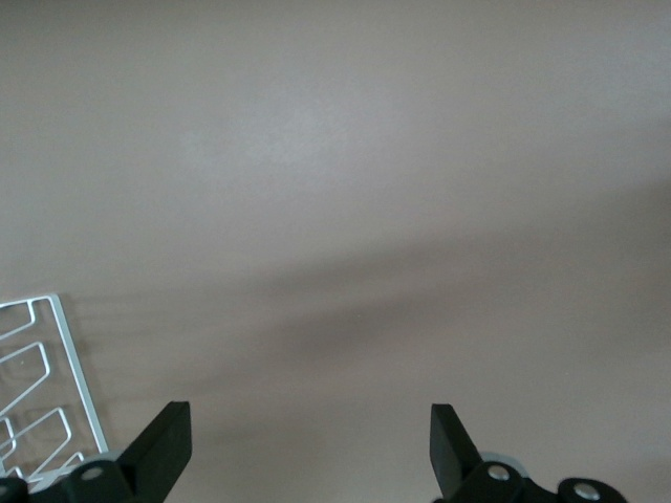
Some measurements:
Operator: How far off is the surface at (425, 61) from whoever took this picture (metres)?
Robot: 0.471 m
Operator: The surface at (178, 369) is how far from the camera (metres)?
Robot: 0.511 m
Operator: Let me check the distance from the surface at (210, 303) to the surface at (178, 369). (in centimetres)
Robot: 9.6 cm
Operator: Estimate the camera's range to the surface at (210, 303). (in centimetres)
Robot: 50.0 cm
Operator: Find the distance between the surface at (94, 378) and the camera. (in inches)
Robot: 19.9 in
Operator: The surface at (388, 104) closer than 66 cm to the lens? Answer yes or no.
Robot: Yes
